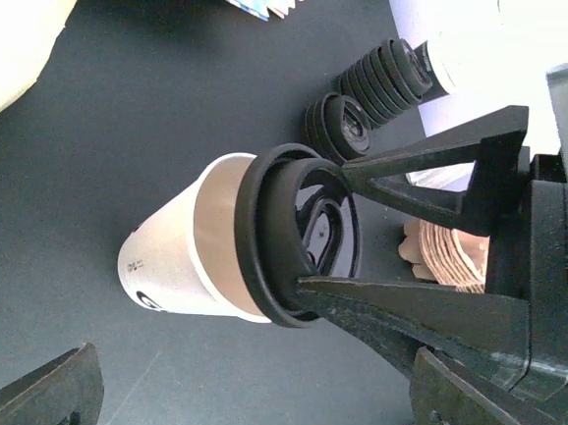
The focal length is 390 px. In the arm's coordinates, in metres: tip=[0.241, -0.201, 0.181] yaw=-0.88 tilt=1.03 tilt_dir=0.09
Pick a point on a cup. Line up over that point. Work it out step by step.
Cup: pixel (178, 262)
Spot straight below the gripper: (47, 368)
Error right in the image ~ 0.023 m
Error up in the image ~ 0.048 m
Image right, in the arm's axes = (cos(yaw), sin(yaw)) = (cos(-0.88), sin(-0.88)) = (0.637, -0.771)
Image up, in the arm's axes = (-sin(yaw), cos(yaw)) = (0.771, 0.637)
Move = error right * image right + error up * image up = 0.023 * (0.637, -0.771) + 0.048 * (0.771, 0.637) = (0.052, 0.013) m
Target = tip + move = (0.241, -0.201) + (0.052, 0.013) = (0.293, -0.188) m
Distance to move = sqrt(0.052**2 + 0.013**2) = 0.054 m
Lined up before the move (within 0.02 m)? 0.054 >= 0.02, so no
